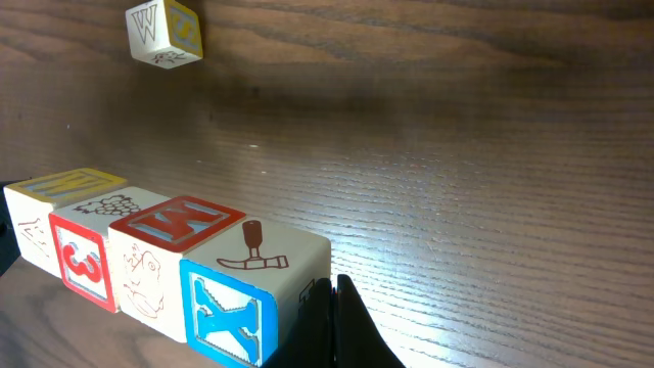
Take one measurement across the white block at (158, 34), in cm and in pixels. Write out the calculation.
Actual size ≈ 4.1 cm
Opposite edges: (128, 39), (198, 29)
Size in pixels = √((198 − 128)² + (39 − 29)²) = 71 px
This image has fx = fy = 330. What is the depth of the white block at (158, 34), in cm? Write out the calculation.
Distance from the camera = focal length × actual size / size in pixels = 330 × 4.1 / 71 = 19.1 cm
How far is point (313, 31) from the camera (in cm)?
19.1
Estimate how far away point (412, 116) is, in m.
0.177
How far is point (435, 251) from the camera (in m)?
0.178
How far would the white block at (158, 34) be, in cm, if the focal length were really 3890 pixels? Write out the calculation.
Distance from the camera = focal length × actual size / size in pixels = 3890 × 4.1 / 71 = 224.6 cm
